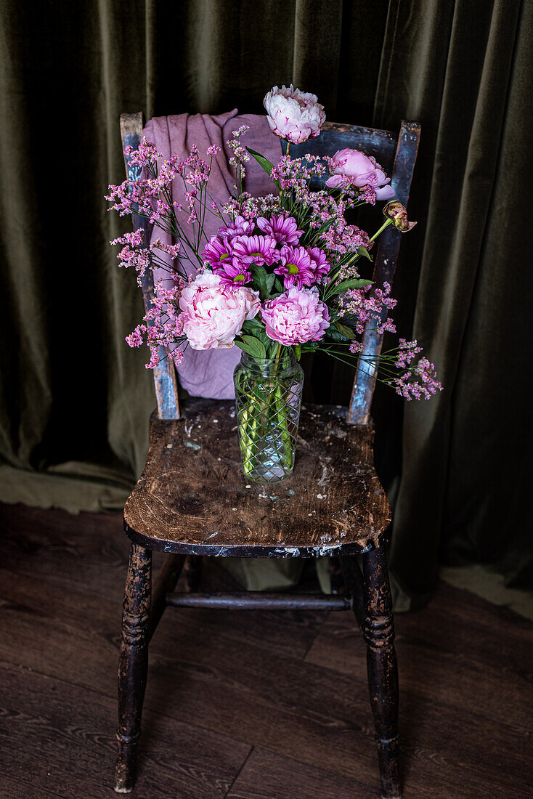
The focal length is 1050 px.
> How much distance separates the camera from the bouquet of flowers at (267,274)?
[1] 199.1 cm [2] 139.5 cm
[2] 139.5 cm
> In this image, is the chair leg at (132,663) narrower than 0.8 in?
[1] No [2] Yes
[1] No
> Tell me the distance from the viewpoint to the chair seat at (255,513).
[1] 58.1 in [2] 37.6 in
[1] 58.1 in
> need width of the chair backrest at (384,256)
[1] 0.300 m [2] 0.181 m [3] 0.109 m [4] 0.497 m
[4] 0.497 m
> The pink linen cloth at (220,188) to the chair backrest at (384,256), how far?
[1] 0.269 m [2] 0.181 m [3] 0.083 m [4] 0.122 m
[1] 0.269 m
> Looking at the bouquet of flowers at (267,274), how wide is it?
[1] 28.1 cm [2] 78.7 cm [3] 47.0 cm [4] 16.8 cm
[3] 47.0 cm
